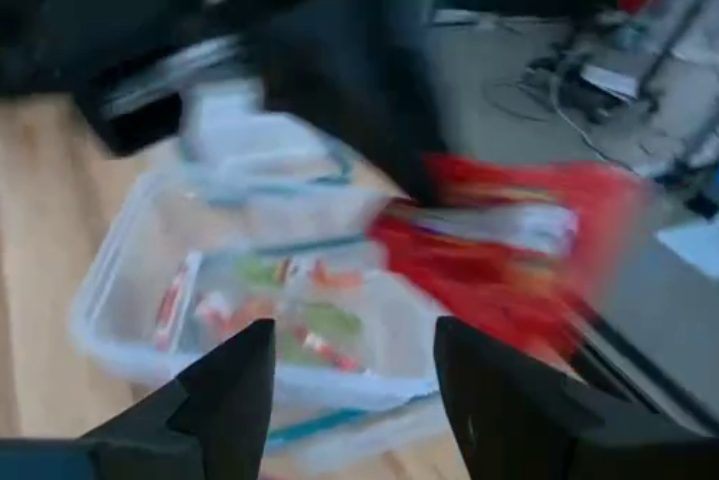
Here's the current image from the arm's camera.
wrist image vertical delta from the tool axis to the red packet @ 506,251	Up by 0.8 centimeters.
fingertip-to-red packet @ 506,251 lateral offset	Right by 4.7 centimeters.
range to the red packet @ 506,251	14.1 centimeters.
